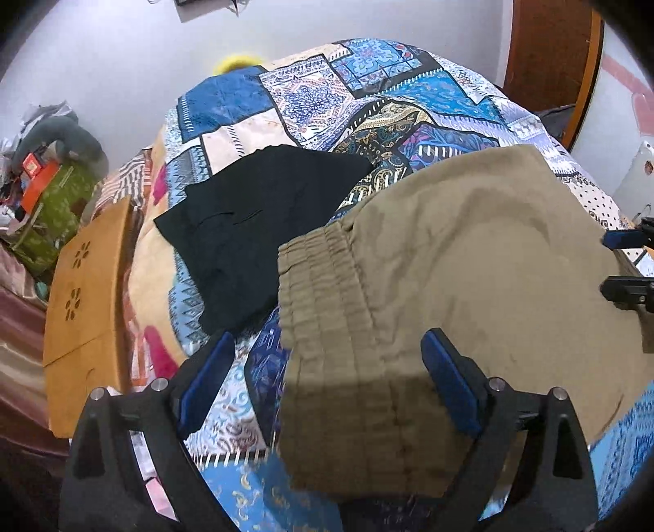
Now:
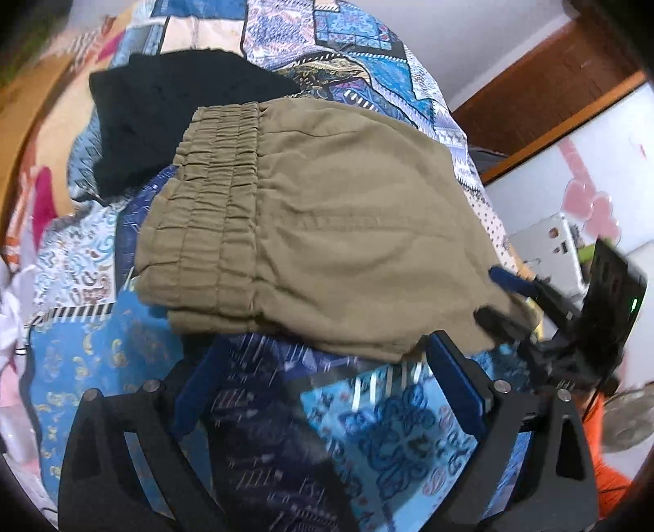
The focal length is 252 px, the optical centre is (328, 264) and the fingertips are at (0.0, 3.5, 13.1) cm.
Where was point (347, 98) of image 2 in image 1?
[423, 157]
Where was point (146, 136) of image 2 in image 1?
[238, 273]
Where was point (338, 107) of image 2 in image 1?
[423, 182]
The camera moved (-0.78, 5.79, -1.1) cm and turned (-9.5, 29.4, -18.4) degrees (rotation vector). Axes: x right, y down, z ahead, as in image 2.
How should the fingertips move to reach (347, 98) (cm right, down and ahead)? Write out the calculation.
Match in image 1: (423, 157)
Lens distortion: too large to triangulate
Estimated depth: about 22.6 cm
Right of the camera: about 2.0 cm
Down from the camera: about -17.6 cm
From the fingertips = (right, down, depth) - fingertips = (2.0, -17.6, 22.6) - (0.0, 3.5, 13.1) = (2.0, -21.1, 9.5) cm
Between the fingers? no
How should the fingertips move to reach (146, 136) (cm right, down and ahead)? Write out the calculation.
Match in image 1: (238, 273)
Lens distortion: too large to triangulate
Estimated depth: about 18.6 cm
Right of the camera: about -19.2 cm
Down from the camera: about -13.4 cm
From the fingertips = (right, down, depth) - fingertips = (-19.2, -13.4, 18.6) - (0.0, 3.5, 13.1) = (-19.2, -16.9, 5.5) cm
Between the fingers? no
